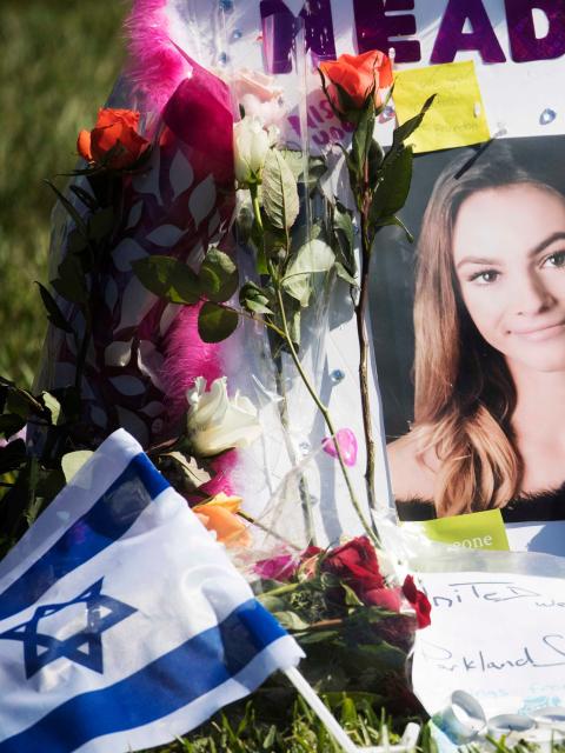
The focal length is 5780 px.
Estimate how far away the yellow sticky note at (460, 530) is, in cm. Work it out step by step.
Opposite edges: (425, 535), (504, 522)
True size: about 5.6 cm
Apparent size = sqrt((504 - 425)^2 + (535 - 522)^2) = 80 px
Depth = focal length * true size / apparent size = 5780 * 5.6 / 80 = 404.6 cm
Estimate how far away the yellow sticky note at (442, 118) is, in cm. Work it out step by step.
Opposite edges: (394, 114), (482, 100)
True size: about 6.3 cm
Apparent size = sqrt((482 - 394)^2 + (114 - 100)^2) = 89 px
Depth = focal length * true size / apparent size = 5780 * 6.3 / 89 = 409.1 cm
